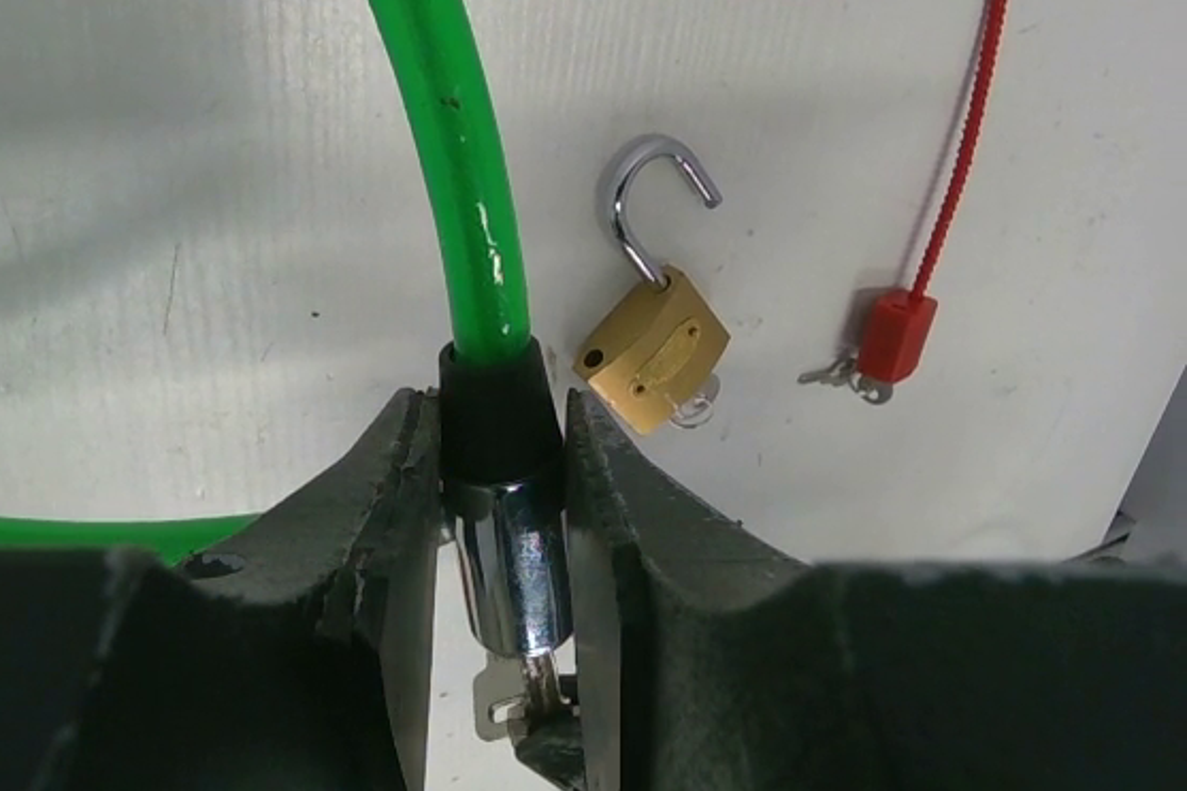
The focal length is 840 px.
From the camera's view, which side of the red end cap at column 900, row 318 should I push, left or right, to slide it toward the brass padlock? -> right
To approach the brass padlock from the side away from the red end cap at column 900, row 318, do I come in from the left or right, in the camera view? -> left
